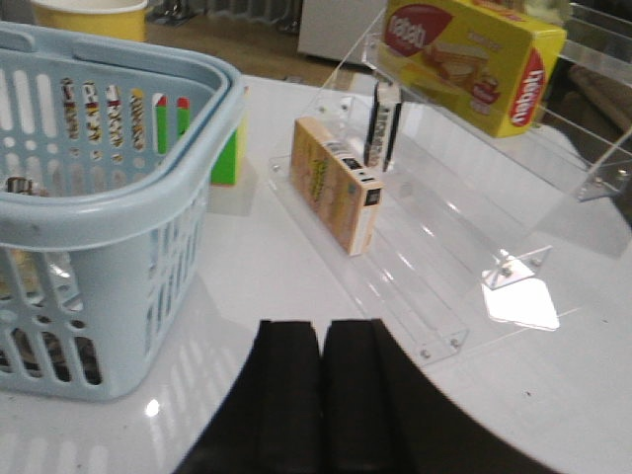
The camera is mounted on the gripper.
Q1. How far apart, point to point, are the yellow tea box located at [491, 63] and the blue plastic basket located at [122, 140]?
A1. As the crow flies, the yellow tea box located at [491, 63] to the blue plastic basket located at [122, 140] is 12.5 in.

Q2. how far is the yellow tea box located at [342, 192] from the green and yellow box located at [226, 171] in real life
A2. Straight-line distance, the green and yellow box located at [226, 171] to the yellow tea box located at [342, 192]: 6.3 in.

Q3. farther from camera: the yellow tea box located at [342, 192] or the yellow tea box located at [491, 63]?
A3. Depth comparison of the yellow tea box located at [342, 192] and the yellow tea box located at [491, 63]: the farther is the yellow tea box located at [342, 192].

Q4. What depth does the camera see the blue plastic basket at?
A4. The distance from the camera to the blue plastic basket is 16.4 in.

